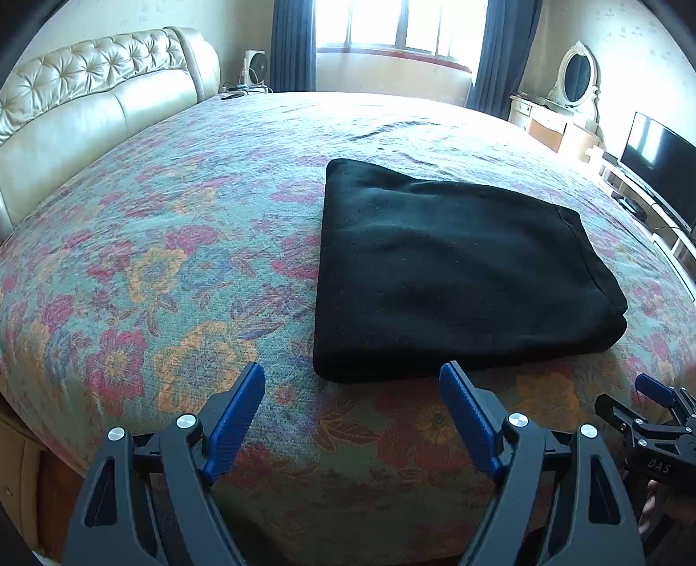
- Next, the distance between the spot at pixel (367, 382) and the spot at pixel (253, 310). (Unit: centimeters) Answer in a sentence.
- Measured in 3D, the distance from the spot at pixel (367, 382) to the spot at pixel (253, 310) is 9.6 cm.
- Next, the distance between the spot at pixel (167, 376) and the spot at pixel (218, 126). (Unit: centimeters) Answer in a sentence.
- Measured in 3D, the distance from the spot at pixel (167, 376) to the spot at pixel (218, 126) is 76.2 cm.
- Next, the distance between the spot at pixel (430, 466) and the spot at pixel (305, 89). (Unit: centimeters) Answer in a sentence.
- Measured in 3D, the distance from the spot at pixel (430, 466) to the spot at pixel (305, 89) is 307.2 cm.
